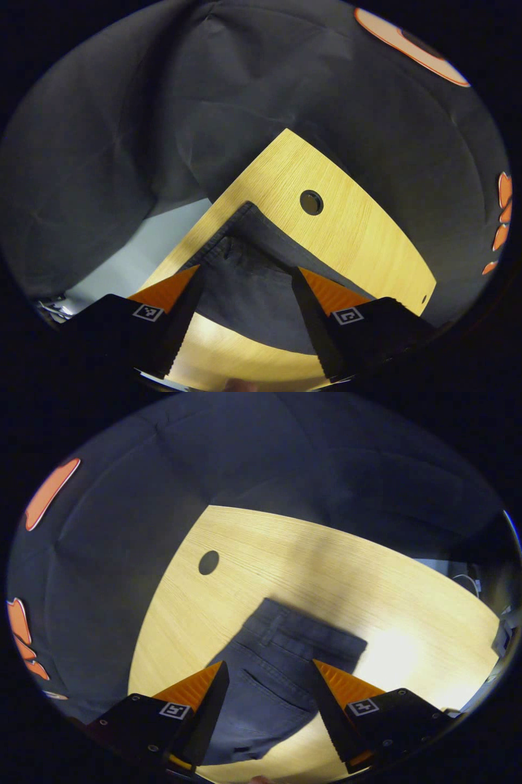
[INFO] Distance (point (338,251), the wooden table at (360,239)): 7.5 cm.
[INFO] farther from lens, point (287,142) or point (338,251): Point (287,142).
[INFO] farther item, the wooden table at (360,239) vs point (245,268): The wooden table at (360,239).
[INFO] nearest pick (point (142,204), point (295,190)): Point (295,190).
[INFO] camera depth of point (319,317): 7.3 cm.
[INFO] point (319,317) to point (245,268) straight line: 17.6 cm.
